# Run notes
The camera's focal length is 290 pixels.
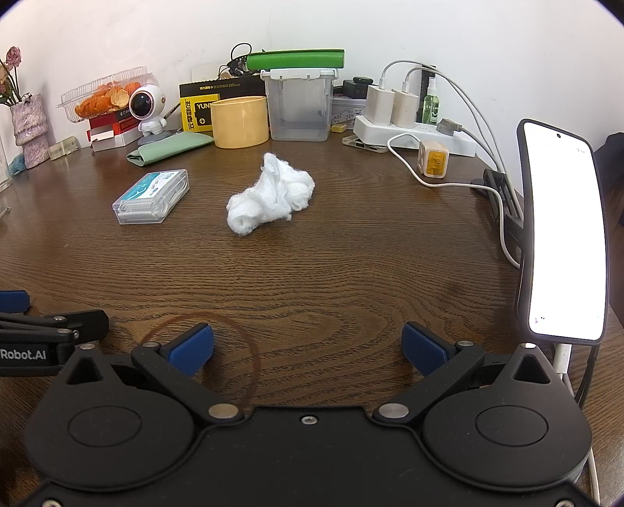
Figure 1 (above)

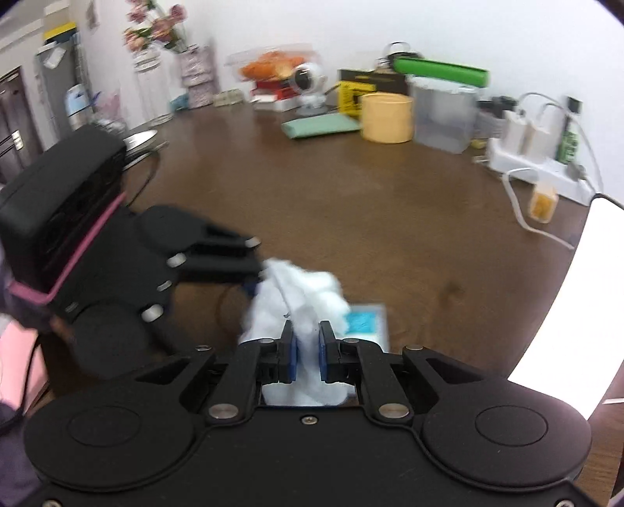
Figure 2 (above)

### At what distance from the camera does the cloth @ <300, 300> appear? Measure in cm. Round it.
Roughly 14 cm.

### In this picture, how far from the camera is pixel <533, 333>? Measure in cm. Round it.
Roughly 18 cm.

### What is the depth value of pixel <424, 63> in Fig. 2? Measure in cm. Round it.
Roughly 37 cm.

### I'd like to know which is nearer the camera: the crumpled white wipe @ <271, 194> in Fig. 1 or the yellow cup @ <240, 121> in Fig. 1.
The crumpled white wipe.

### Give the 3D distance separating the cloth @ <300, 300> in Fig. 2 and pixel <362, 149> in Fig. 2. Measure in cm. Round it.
Roughly 39 cm.

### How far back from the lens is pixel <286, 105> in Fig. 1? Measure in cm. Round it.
Roughly 42 cm.

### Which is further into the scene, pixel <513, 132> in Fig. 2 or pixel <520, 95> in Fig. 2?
Pixel <520, 95> in Fig. 2.

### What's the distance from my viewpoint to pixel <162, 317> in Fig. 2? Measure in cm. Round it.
Roughly 13 cm.

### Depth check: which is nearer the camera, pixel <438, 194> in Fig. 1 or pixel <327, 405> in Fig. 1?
Pixel <327, 405> in Fig. 1.

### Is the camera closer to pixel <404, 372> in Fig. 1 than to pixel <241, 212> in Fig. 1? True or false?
True.

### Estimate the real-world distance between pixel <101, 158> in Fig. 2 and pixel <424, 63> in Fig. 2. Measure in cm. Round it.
Roughly 48 cm.

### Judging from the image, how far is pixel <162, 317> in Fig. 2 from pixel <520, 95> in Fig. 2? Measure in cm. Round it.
Roughly 67 cm.

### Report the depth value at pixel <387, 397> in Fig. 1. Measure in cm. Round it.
Roughly 12 cm.

